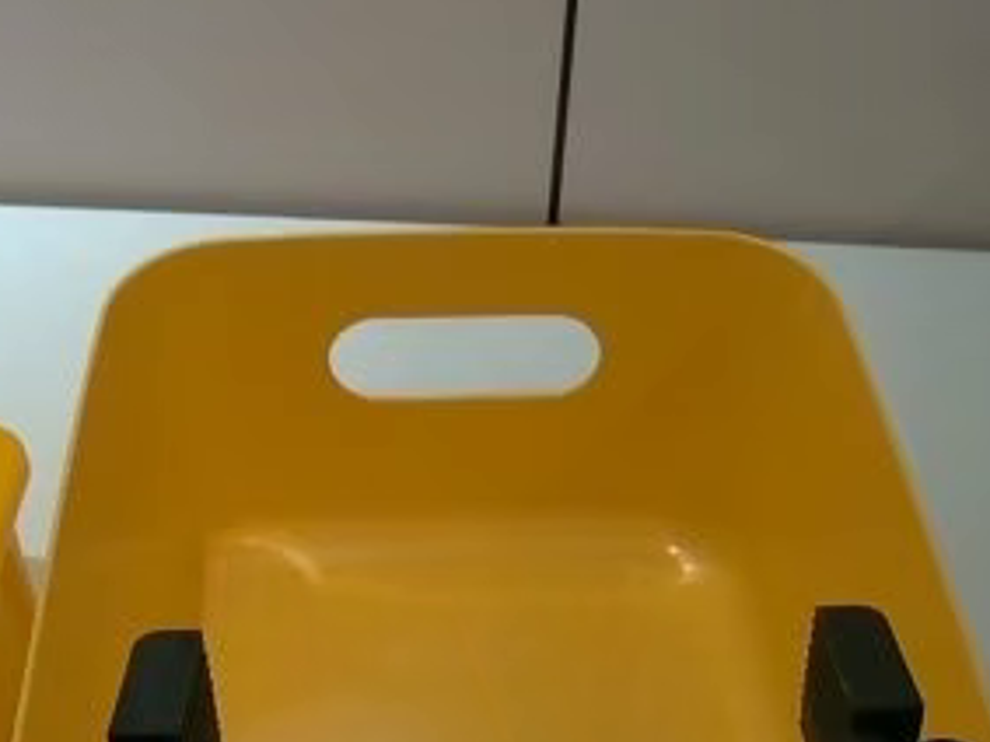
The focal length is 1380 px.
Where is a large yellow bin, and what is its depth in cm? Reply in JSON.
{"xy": [453, 600], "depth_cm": 45.0}
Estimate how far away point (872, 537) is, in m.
0.357
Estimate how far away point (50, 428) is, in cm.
50.1
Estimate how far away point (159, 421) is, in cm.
40.5
